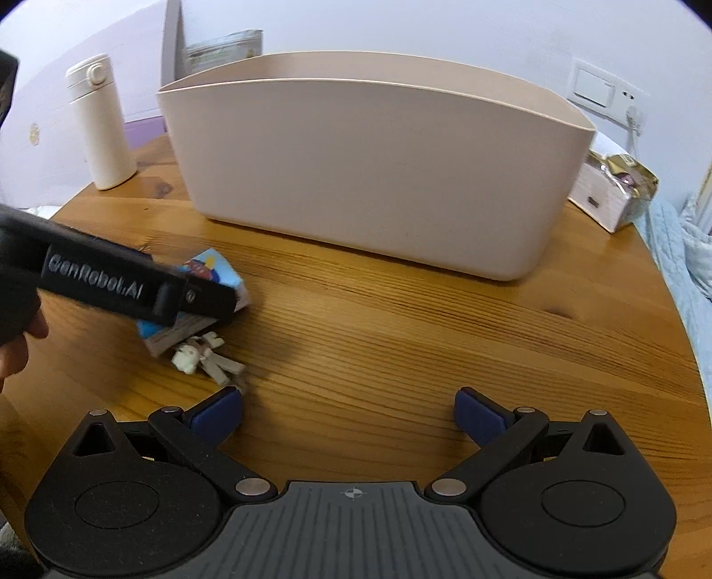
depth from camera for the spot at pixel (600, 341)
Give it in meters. 0.179 meters.
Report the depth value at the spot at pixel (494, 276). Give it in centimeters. 19.9 centimeters.
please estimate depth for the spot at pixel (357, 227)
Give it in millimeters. 200 millimeters.
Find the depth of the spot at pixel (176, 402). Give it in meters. 0.152 meters.
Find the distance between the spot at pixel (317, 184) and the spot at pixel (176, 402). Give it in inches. 5.6 inches.
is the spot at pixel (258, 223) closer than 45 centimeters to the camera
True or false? True.
